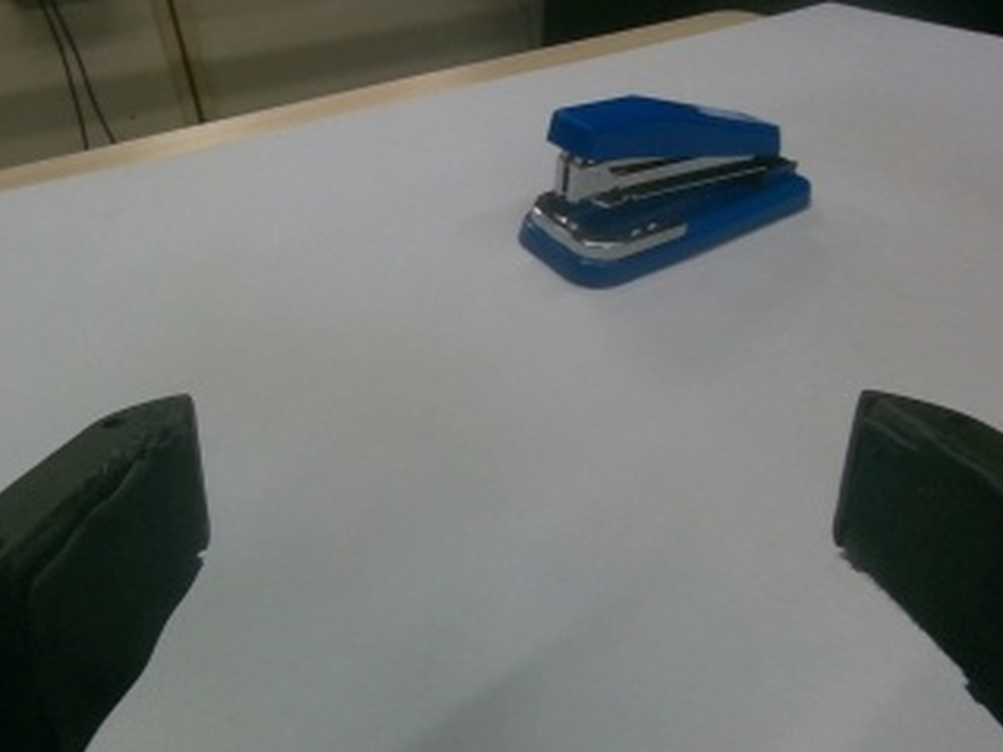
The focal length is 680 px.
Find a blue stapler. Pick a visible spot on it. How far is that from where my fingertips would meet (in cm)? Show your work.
Where the fingertips would meet: at (512, 417), depth: about 11.2 cm
Blue stapler: at (674, 171), depth: about 28.0 cm
Forward = object depth - fingertip depth = 28.0 - 11.2 = 16.8 cm
Right of the fingertips: about 8.3 cm
Down from the fingertips: about -9.1 cm
Distance = sqrt(forward^2 + right^2 + down^2) = sqrt(16.8^2 + 8.3^2 + (-9.1)^2) = 20.8 cm
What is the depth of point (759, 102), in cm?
41.2
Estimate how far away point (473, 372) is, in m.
0.23
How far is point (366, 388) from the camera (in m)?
0.23
